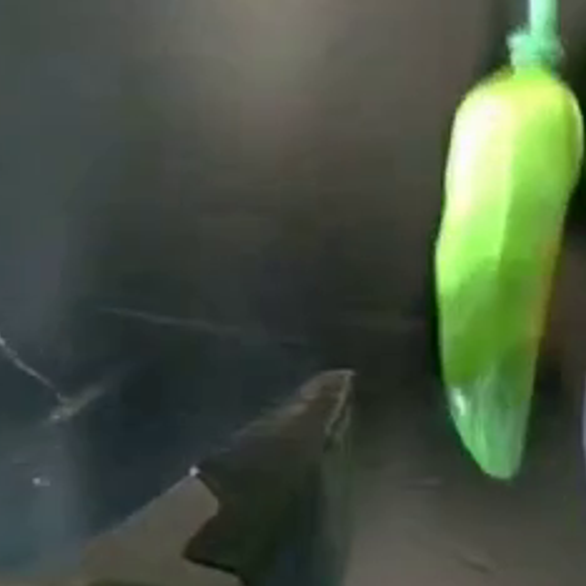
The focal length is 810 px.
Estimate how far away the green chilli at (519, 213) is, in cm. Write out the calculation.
True size ≈ 1.5 cm
Edges: (444, 198), (565, 223)
Size in the image = sqrt((565 - 444)^2 + (223 - 198)^2) = 124 px
Distance = focal length * true size / size in the image = 810 * 1.5 / 124 = 9.8 cm
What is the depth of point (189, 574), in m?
0.06
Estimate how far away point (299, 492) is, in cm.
7.0
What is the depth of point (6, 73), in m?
0.10
